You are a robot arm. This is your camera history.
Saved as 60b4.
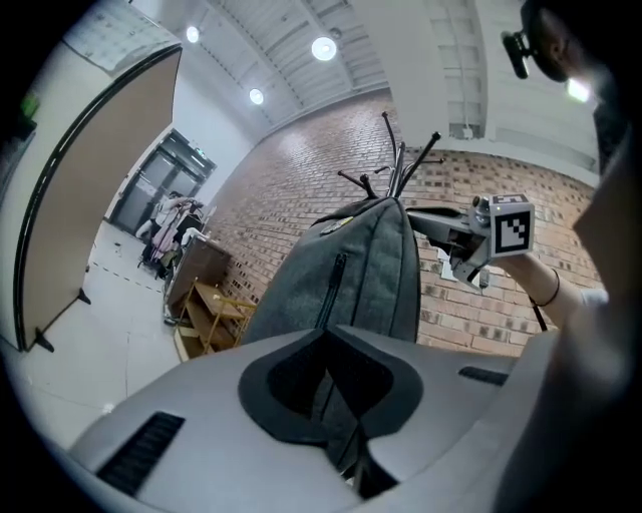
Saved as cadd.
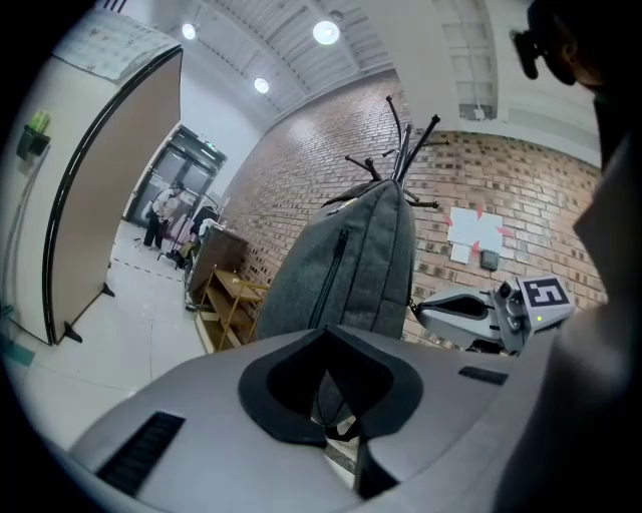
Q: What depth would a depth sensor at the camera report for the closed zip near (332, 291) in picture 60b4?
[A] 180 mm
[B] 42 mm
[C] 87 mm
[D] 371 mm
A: A
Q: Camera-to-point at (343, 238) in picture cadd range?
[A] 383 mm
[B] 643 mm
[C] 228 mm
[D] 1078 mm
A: C
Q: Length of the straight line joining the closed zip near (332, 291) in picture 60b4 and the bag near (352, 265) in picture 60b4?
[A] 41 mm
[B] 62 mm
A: A
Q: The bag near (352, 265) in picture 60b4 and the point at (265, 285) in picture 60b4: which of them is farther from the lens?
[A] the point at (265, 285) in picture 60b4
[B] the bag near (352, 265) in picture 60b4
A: A
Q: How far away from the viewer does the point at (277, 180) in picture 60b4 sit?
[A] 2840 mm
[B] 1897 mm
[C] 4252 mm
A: B
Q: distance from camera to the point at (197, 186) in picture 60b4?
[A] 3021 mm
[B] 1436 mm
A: A
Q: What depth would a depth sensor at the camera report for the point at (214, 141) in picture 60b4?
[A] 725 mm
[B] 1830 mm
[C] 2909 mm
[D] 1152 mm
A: C
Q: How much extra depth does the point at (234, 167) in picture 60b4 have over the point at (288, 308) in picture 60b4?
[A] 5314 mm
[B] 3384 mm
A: B
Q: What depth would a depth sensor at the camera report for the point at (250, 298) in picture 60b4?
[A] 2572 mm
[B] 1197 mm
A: B
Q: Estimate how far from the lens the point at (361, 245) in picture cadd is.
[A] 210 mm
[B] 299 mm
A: A
